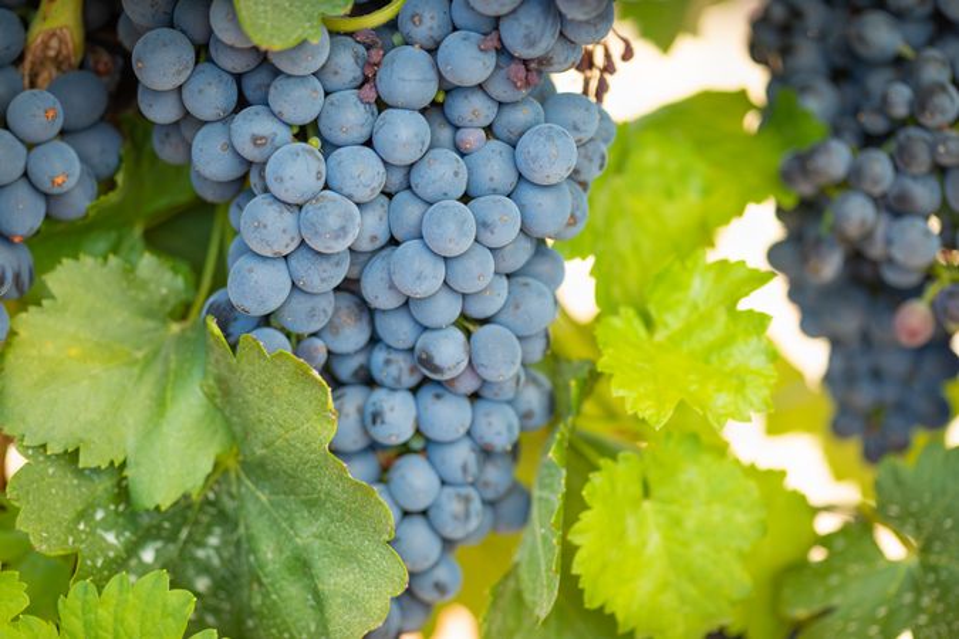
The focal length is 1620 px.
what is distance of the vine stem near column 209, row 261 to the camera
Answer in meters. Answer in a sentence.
From the viewpoint of this photo, the vine stem near column 209, row 261 is 0.445 meters away.
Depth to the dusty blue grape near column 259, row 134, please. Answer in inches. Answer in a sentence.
The dusty blue grape near column 259, row 134 is at a depth of 15.4 inches.
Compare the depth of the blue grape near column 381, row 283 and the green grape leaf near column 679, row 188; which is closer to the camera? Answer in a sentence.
Of the green grape leaf near column 679, row 188 and the blue grape near column 381, row 283, the one nearer the lens is the blue grape.
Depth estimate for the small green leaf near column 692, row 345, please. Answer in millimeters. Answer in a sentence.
The range from the camera to the small green leaf near column 692, row 345 is 452 millimeters.
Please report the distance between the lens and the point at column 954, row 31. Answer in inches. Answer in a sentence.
In camera coordinates, the point at column 954, row 31 has a depth of 19.1 inches.
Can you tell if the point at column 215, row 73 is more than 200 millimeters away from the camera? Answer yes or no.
Yes
